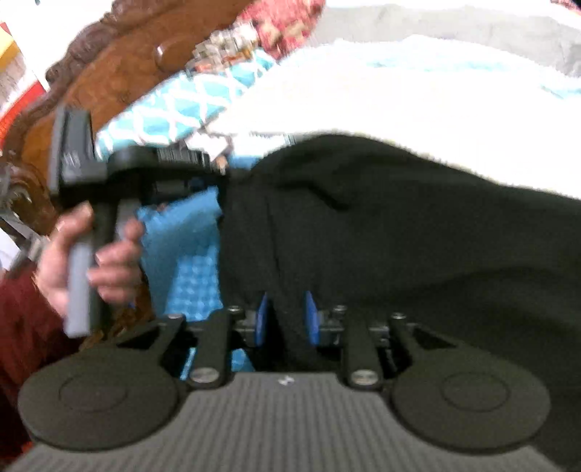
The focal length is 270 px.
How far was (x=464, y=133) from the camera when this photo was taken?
0.216 meters

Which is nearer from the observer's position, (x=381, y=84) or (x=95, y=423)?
(x=95, y=423)

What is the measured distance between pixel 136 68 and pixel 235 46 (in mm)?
378

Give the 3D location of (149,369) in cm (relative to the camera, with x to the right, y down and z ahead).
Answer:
(-3.3, 3.3, 5.5)

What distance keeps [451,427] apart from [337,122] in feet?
1.070

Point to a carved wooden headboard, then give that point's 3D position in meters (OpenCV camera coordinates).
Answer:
(108,80), at (-0.591, -0.521, 0.661)

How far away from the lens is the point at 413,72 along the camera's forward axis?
335 millimetres

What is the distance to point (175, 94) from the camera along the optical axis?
551mm

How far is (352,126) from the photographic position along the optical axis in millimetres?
288

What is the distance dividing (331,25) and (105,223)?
2.573 ft

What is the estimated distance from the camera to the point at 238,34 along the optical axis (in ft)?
2.102

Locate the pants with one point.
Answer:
[399, 225]

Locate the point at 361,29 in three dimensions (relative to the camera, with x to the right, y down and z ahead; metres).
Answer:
(0.197, -0.519, 0.520)

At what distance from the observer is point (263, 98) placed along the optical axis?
50.1cm

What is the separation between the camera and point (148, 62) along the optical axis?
0.716 meters

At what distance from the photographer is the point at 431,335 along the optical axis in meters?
0.074

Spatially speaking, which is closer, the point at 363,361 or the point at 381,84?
the point at 363,361

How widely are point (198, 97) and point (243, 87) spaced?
12.0 centimetres

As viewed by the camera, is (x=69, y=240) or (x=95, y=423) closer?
(x=95, y=423)
